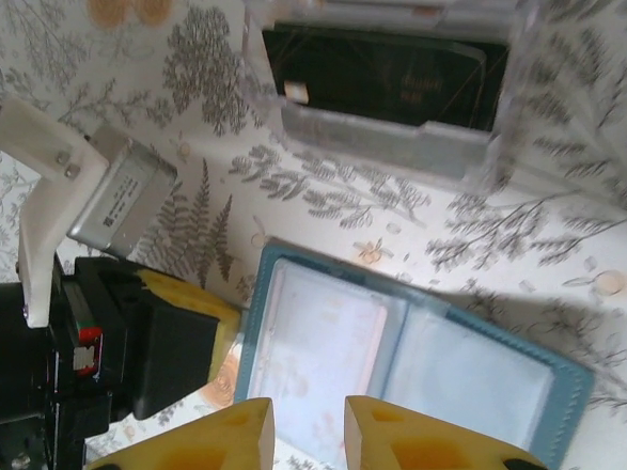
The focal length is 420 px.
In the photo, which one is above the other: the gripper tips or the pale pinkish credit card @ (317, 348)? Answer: the pale pinkish credit card @ (317, 348)
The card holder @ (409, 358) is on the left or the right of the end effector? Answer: right
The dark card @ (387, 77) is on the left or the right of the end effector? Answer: right
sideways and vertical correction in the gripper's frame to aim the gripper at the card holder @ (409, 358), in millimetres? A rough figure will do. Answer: right 48, down 52
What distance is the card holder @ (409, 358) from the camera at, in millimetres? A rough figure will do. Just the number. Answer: 192
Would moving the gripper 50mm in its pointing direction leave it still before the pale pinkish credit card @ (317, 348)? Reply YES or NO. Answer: YES
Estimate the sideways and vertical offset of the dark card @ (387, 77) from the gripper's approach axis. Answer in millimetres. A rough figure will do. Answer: right 30, up 67
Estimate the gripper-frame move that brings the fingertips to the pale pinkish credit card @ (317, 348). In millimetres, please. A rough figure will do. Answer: right 6, down 59, forward 100
